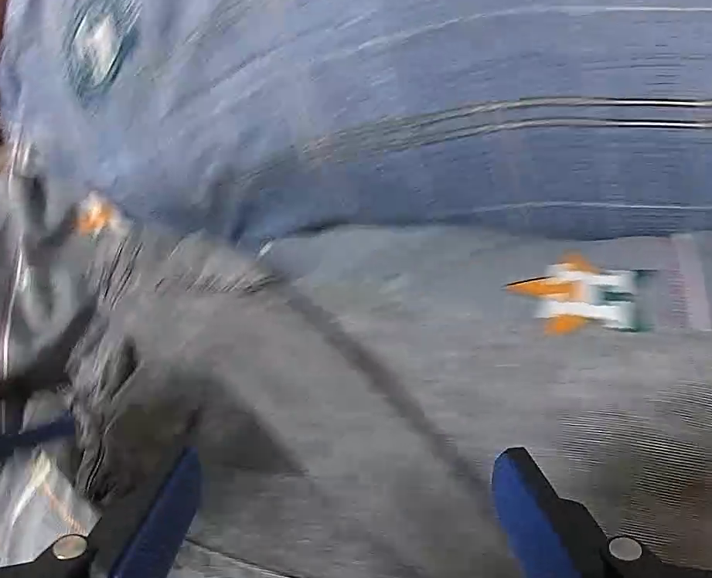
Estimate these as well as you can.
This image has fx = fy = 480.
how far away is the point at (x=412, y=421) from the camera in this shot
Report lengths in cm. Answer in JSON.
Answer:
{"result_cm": 21.5}
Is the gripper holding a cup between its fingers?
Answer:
No, there is no cup there.
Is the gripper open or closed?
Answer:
Open
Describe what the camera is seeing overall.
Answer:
The view is filled with fabric: a blue cloth with thin pale stripes lies across the top, and grey cloth with a few orange, white and green designs is below it. The picture is somewhat blurred. Two dark gripper fingers with blue inner faces reach in from the bottom edge.
